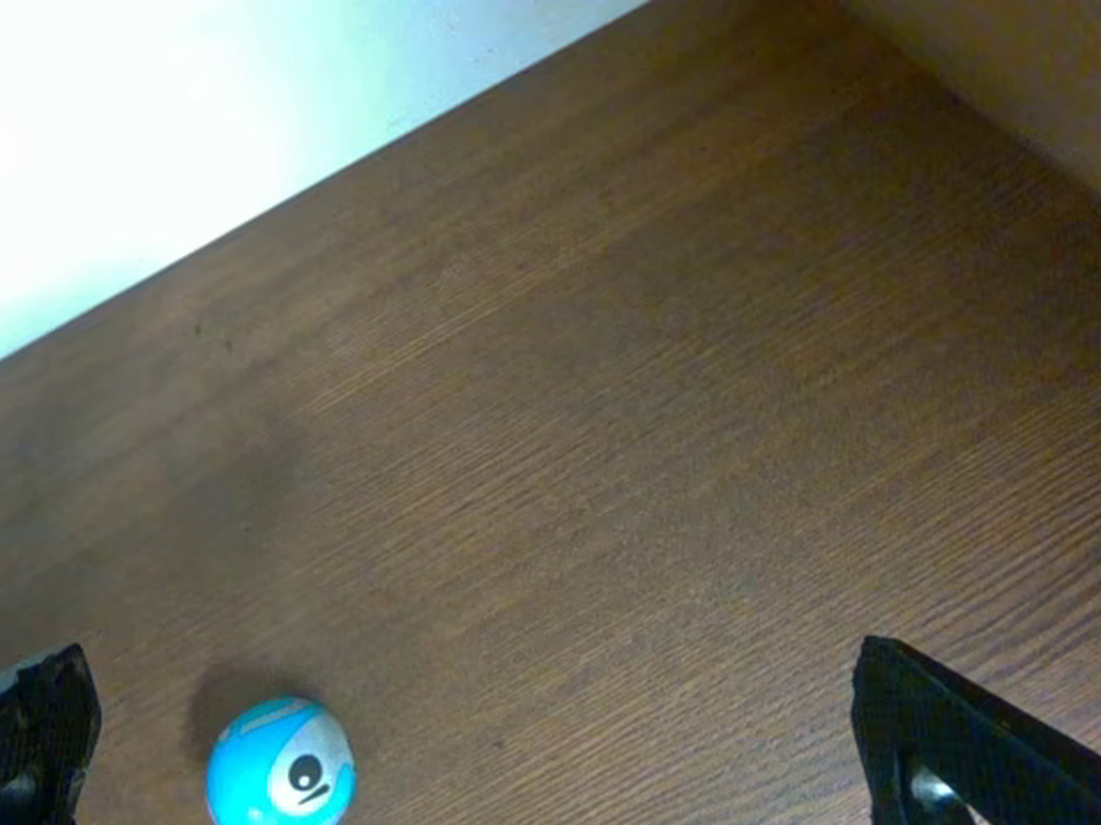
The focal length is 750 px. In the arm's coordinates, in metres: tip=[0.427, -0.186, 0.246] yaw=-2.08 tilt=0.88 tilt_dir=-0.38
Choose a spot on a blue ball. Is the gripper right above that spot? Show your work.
Blue ball: at (279, 770)
Where the gripper would land: (550, 739)
Error right in the picture: about -0.099 m
Error up in the picture: about -0.013 m
Picture right, in the arm's axes = (cos(yaw), sin(yaw)) = (cos(-2.08), sin(-2.08)) = (-0.487, -0.873)
Picture up, in the arm's axes = (-sin(yaw), cos(yaw)) = (0.873, -0.487)
Move = error right * picture right + error up * picture up = -0.099 * (-0.487, -0.873) + (-0.013) * (0.873, -0.487) = (0.037, 0.093) m
New position = tip + move = (0.427, -0.186) + (0.037, 0.093) = (0.464, -0.093) m
Distance to move = sqrt(0.037^2 + 0.093^2) = 0.100 m
Lined up (within 0.02 m)? 0.100 >= 0.02, so no
